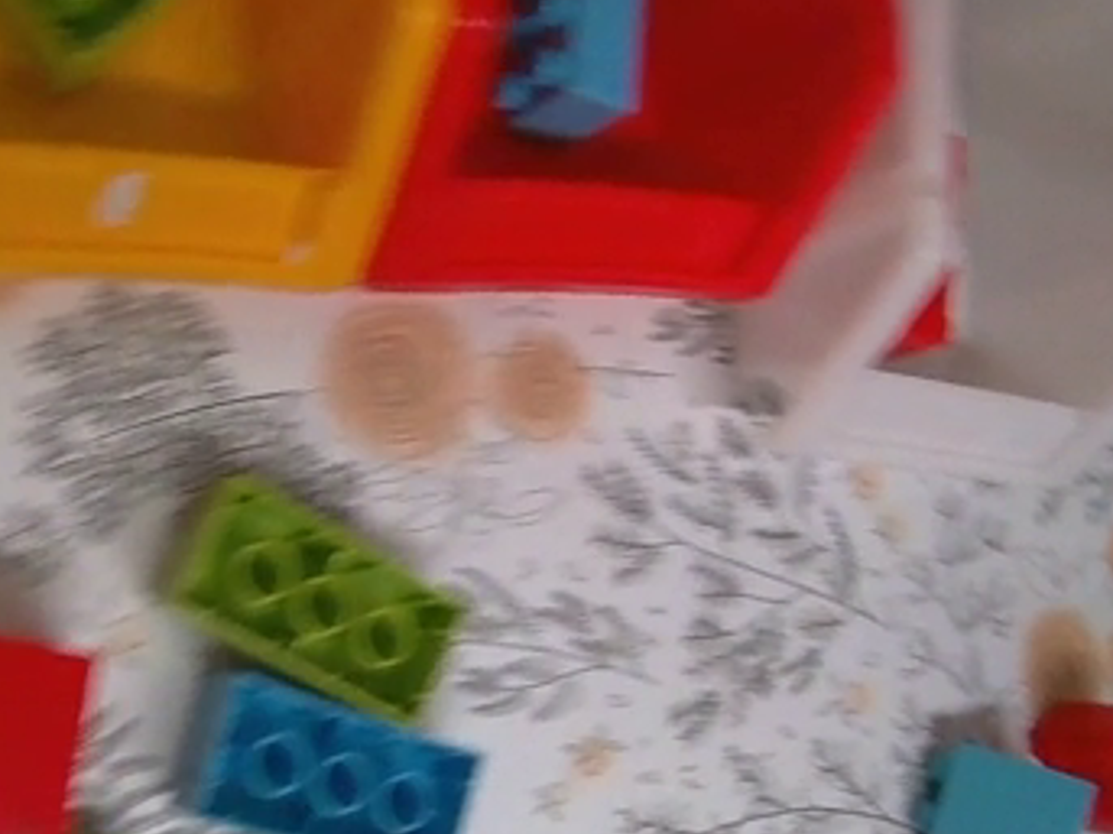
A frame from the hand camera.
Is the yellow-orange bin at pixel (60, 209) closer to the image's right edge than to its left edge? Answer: No
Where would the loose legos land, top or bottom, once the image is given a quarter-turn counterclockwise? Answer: Bottom
